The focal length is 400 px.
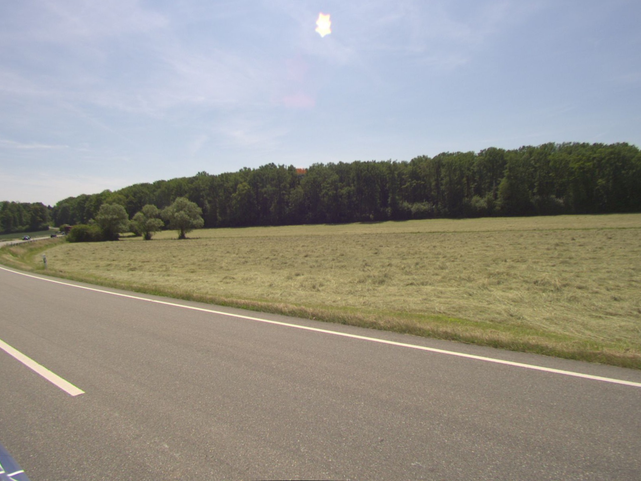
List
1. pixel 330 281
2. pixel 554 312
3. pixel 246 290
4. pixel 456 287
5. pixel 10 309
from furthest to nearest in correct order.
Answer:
pixel 330 281, pixel 246 290, pixel 456 287, pixel 554 312, pixel 10 309

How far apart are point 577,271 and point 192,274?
2244cm

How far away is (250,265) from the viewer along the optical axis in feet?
105

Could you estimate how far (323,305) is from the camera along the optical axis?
43.6 feet

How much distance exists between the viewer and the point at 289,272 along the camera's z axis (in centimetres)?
2529

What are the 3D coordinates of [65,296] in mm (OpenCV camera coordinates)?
(-7981, 1698, 12113)

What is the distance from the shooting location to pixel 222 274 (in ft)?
85.6

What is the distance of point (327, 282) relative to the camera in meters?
18.9

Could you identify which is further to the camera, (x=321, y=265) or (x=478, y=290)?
(x=321, y=265)

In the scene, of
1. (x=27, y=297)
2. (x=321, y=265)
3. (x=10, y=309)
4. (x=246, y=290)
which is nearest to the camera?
(x=10, y=309)

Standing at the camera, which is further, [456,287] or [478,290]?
[456,287]

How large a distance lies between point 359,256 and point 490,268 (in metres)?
14.3

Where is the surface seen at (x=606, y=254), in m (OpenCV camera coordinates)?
(19.14, 0.90, 27.82)

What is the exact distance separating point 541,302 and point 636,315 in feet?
7.10

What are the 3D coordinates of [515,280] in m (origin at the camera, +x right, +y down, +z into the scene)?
(7.75, 1.56, 16.39)

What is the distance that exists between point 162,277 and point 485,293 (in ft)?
64.2

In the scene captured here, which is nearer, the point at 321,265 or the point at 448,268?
the point at 448,268

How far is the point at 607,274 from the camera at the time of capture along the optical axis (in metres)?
17.7

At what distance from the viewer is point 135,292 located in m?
12.7

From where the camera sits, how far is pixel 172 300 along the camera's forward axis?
35.4ft

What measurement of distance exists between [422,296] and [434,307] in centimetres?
251

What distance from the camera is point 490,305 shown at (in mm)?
11876

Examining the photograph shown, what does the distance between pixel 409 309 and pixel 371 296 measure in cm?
325
